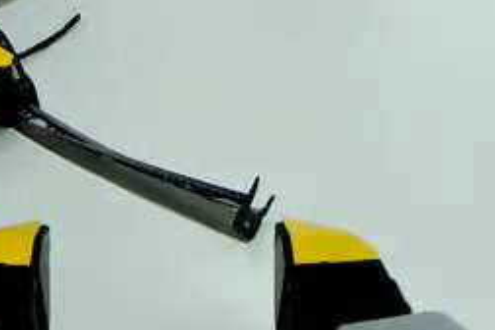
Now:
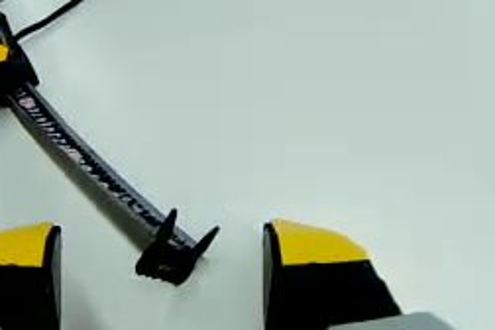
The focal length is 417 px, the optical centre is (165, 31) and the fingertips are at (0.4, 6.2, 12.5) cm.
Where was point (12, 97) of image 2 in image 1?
[14, 115]
